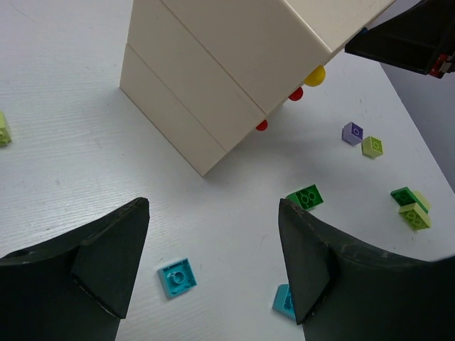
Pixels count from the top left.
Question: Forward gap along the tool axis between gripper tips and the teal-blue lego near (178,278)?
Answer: About 24mm

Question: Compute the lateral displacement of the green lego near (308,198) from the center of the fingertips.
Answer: 136mm right

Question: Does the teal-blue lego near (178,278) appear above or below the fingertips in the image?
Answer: Below

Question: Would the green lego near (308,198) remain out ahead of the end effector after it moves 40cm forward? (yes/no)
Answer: No

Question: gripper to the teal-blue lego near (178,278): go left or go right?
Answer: Left

